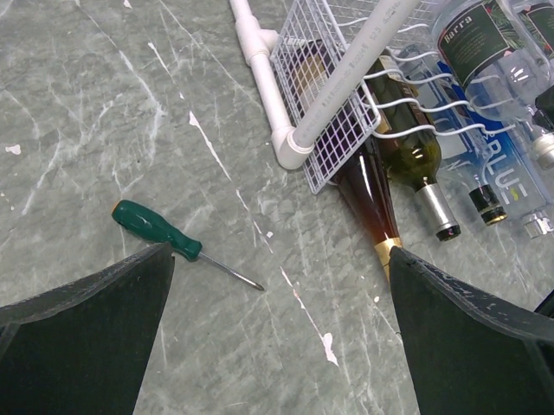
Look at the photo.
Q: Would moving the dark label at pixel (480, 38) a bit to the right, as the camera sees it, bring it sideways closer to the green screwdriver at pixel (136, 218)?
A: No.
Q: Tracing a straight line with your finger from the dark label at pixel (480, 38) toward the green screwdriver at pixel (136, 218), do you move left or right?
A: Left.
